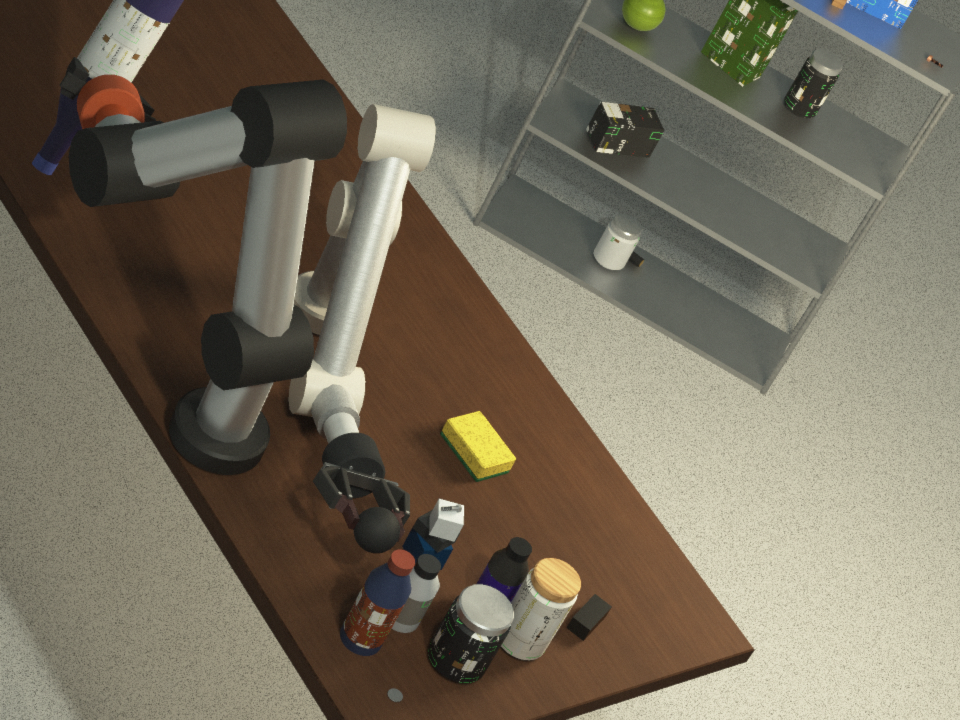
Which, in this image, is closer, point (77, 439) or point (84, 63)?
point (84, 63)

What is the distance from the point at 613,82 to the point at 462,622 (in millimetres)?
2473

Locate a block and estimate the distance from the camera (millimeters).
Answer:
(446, 521), 3259 millimeters

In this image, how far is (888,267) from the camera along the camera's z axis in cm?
539.4

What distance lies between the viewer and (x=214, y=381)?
327.9cm

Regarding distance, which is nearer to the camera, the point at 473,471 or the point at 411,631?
the point at 411,631

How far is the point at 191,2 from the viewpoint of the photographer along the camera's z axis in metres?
4.023

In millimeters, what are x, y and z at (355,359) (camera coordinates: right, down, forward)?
(-161, -1, 3454)

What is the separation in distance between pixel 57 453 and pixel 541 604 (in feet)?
3.983

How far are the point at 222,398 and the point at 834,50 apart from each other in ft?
9.545

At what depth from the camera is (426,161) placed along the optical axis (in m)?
3.429

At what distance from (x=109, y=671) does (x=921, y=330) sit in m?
2.023

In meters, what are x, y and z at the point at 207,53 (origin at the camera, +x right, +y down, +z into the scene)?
(-0.402, -0.453, 3.950)

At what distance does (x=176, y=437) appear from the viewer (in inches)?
131.91

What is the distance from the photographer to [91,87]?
338.0 cm

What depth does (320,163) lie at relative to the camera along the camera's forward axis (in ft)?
12.687

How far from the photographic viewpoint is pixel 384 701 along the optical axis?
125.80 inches
